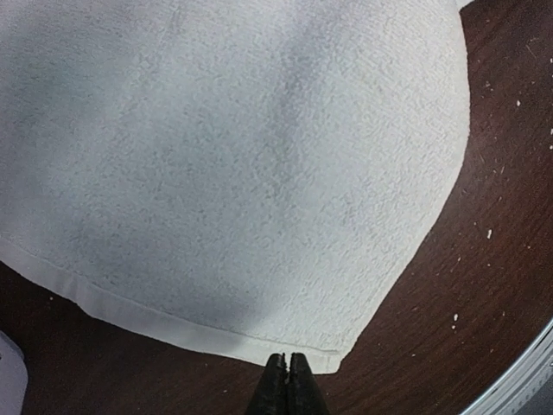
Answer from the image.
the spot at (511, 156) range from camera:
119 millimeters.
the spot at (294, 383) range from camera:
72 millimeters.
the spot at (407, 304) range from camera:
129 millimeters.
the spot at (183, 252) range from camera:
103 millimeters.
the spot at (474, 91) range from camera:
106 millimeters.
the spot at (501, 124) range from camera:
113 millimeters.
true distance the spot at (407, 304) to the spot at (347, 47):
116 millimeters.
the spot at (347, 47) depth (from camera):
85 millimeters.
